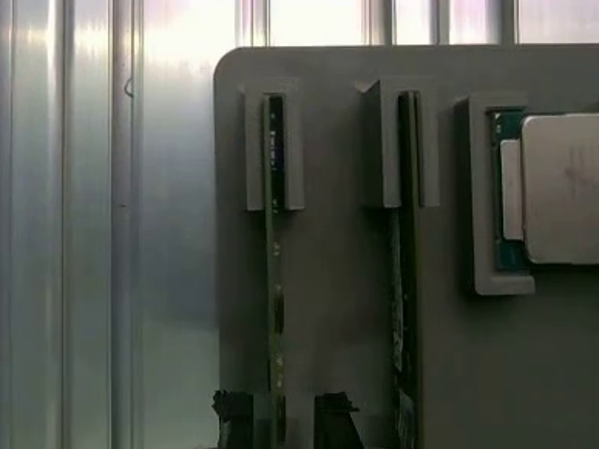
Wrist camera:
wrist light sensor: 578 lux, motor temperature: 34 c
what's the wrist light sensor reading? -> the wrist light sensor reads 578 lux.
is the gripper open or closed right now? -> open
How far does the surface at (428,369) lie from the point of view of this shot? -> Around 187 mm
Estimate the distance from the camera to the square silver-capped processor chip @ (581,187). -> Around 177 mm
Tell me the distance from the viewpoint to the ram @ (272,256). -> Around 163 mm
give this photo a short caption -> computer parts in grey holders
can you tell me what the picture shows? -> two thin circuit boards stand on edge in grey holders next to a silver-topped chip, all on a grey plate over a ridged metal surface, with black gripper fingers at the bottom.
